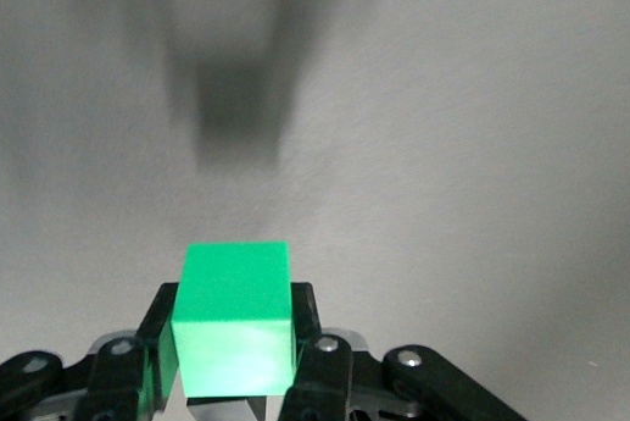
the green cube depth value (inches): 5
